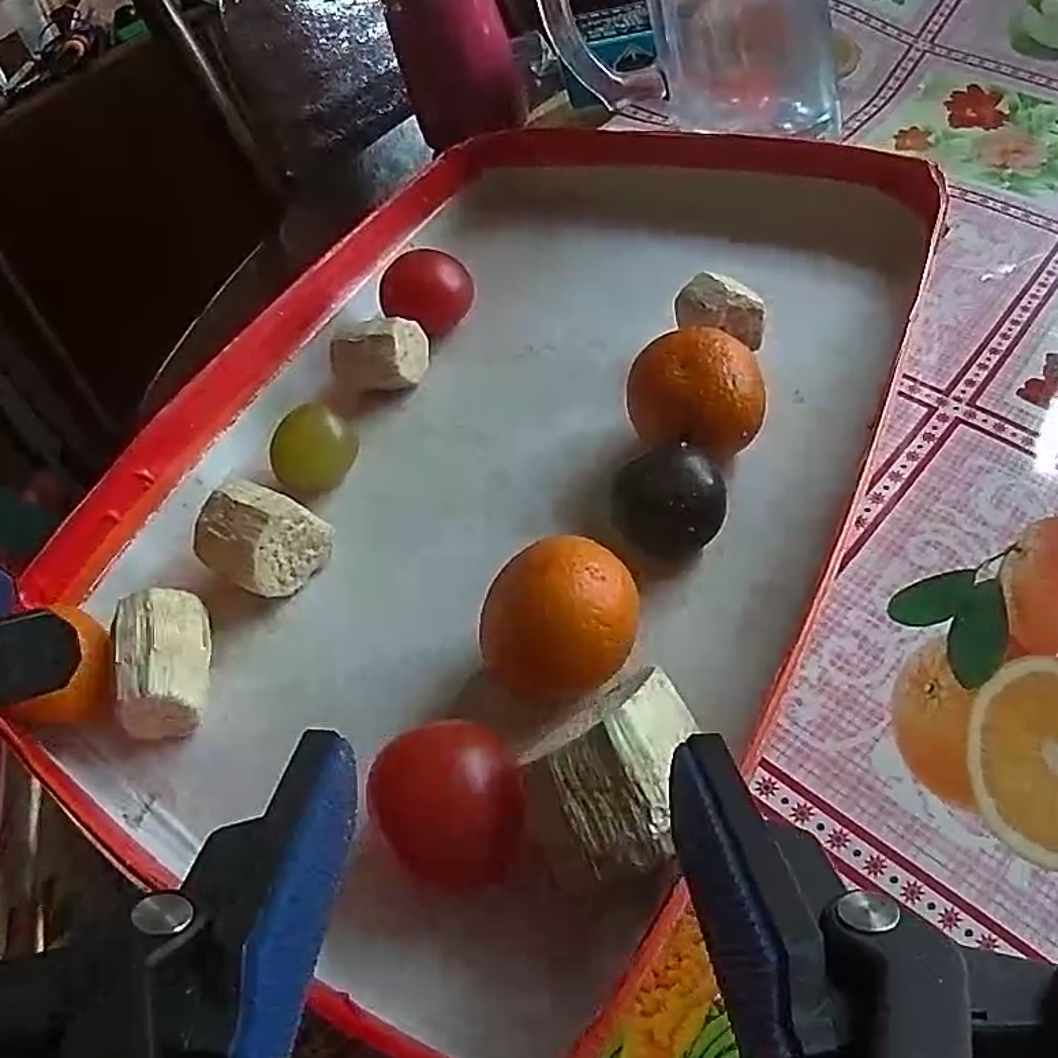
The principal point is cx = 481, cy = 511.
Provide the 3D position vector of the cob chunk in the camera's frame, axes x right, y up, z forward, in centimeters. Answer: (1.8, -4.3, 13.8)
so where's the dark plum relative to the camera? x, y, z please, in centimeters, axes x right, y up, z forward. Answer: (3.7, 0.9, 19.2)
